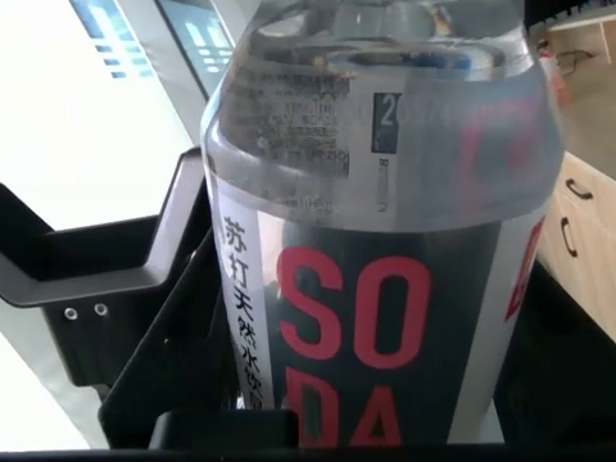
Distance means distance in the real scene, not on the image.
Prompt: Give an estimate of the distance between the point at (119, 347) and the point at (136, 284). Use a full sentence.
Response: The point at (119, 347) and the point at (136, 284) are 5.5 cm apart.

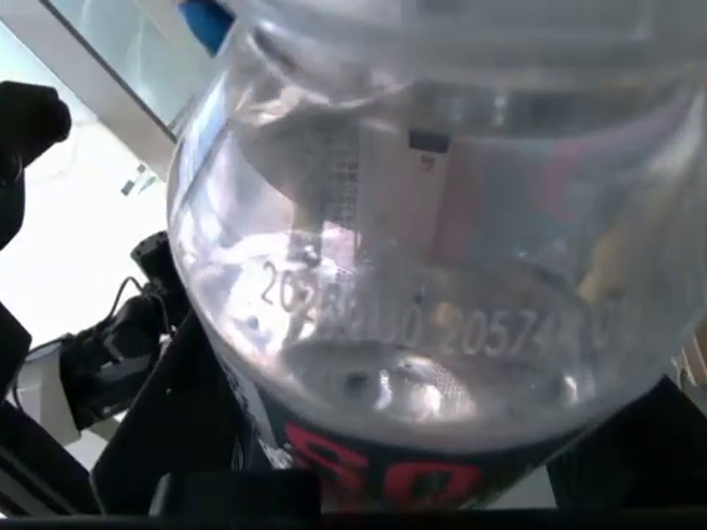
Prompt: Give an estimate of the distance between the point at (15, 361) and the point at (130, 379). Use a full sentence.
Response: The point at (15, 361) and the point at (130, 379) are 41.8 cm apart.

